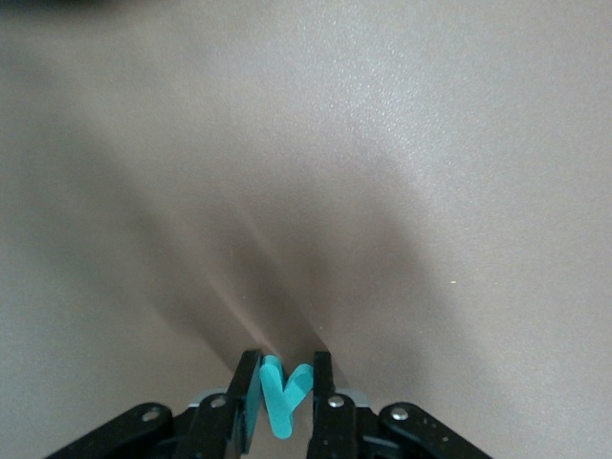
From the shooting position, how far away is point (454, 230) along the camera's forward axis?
14.3 centimetres

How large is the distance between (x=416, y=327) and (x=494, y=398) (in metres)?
0.046

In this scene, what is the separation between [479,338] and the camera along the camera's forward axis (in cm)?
15.0

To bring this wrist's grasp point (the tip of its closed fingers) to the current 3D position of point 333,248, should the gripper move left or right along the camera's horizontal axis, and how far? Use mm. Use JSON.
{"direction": "right", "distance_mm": 20}

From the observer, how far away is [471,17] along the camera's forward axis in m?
0.129

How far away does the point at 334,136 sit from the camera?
14.0cm

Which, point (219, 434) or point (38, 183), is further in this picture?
point (38, 183)

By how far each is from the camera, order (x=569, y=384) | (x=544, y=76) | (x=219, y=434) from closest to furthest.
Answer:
(x=219, y=434)
(x=544, y=76)
(x=569, y=384)

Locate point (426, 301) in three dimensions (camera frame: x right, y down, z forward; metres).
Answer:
(0.047, 0.027, 0.149)

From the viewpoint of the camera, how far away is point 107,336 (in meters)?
0.162

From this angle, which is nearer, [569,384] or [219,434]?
[219,434]

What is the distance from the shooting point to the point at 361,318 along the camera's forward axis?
0.500ft

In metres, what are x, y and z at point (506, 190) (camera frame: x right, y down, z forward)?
(0.074, -0.016, 0.139)

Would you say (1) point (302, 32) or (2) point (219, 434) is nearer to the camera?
(2) point (219, 434)

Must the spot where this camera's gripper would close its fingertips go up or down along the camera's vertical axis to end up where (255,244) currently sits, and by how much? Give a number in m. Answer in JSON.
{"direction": "up", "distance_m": 0.058}

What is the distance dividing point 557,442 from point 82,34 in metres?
0.252

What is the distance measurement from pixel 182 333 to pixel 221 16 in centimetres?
12.7

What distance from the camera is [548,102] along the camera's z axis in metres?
0.132

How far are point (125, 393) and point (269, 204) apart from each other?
110 mm

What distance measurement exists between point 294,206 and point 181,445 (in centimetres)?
8.8

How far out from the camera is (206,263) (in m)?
0.153

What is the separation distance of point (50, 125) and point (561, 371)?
22.9 centimetres

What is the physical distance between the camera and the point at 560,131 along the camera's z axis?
0.438 feet

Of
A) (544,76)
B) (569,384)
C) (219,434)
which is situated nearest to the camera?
(219,434)

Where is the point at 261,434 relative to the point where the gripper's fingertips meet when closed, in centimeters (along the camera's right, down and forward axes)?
(-1.1, 2.8, 0.2)

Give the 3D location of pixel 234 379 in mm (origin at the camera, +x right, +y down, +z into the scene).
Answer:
(-27, 54, 137)

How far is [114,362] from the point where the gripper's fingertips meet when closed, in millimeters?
77
